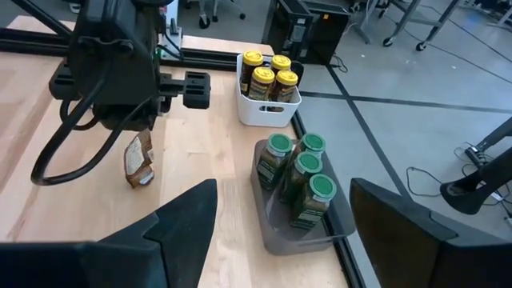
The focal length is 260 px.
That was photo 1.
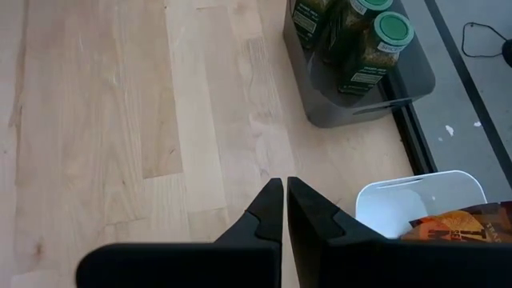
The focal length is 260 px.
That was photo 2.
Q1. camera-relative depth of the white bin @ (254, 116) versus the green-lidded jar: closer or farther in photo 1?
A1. farther

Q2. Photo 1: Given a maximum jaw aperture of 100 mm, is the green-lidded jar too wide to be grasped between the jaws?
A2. No

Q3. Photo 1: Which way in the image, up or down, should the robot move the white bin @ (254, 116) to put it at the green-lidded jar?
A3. down

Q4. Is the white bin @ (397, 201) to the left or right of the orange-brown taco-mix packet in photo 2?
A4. left

